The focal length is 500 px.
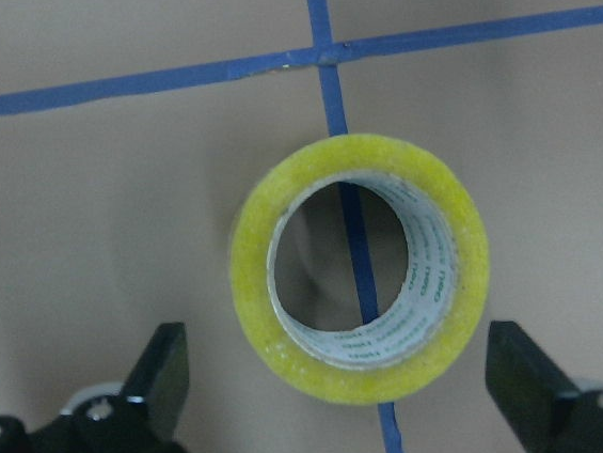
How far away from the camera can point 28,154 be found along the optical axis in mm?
208

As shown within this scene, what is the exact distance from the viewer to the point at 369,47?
0.736 ft

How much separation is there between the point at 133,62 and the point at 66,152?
0.05 meters

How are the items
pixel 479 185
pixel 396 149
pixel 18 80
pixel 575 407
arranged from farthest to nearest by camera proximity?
1. pixel 479 185
2. pixel 18 80
3. pixel 396 149
4. pixel 575 407

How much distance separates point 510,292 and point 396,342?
0.254 ft

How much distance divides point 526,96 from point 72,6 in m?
0.21

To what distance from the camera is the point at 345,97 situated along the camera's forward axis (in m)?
0.22

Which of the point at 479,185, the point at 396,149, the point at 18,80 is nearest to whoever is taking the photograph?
the point at 396,149

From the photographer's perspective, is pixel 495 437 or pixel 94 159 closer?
pixel 94 159

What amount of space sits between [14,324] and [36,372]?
0.02 metres

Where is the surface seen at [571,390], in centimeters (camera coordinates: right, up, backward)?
(5.9, -3.6, -11.0)

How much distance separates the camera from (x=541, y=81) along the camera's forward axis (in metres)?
0.24

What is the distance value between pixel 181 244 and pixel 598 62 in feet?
0.71

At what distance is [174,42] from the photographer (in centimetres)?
21.3

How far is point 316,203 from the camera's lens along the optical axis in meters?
0.22

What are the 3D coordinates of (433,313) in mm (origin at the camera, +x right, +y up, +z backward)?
(52, -34, -197)

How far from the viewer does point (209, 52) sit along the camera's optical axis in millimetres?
215

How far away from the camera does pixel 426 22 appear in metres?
0.23

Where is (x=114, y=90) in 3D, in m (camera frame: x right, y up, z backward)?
(-0.079, 0.058, -0.211)

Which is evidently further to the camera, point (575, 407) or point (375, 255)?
point (375, 255)

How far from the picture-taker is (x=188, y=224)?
21.7 centimetres

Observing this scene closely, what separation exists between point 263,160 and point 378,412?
12.8 centimetres

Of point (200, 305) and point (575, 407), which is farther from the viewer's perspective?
point (200, 305)
